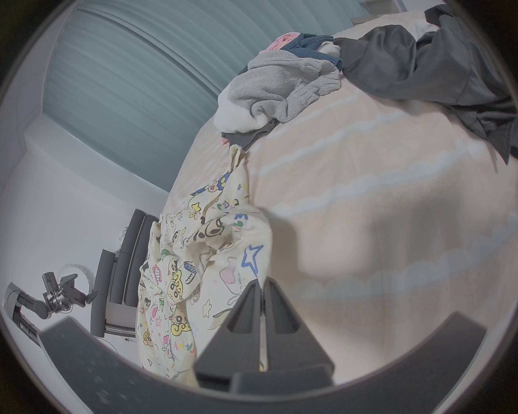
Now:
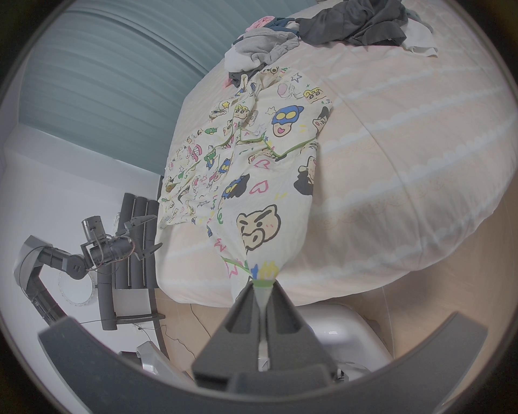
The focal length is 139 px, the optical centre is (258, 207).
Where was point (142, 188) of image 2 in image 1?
[153, 206]
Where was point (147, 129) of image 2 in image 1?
[163, 150]
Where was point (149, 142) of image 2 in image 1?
[165, 163]
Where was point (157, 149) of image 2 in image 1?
[172, 170]
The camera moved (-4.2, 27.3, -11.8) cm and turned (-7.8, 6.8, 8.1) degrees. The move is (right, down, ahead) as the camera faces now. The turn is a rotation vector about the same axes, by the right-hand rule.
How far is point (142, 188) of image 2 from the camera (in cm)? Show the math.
In image 1: (153, 206)
Lens distortion: too large to triangulate
Depth by eye ≈ 166.2 cm
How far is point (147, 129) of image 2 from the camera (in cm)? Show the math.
In image 1: (163, 150)
Lens distortion: too large to triangulate
Depth by eye ≈ 129.8 cm
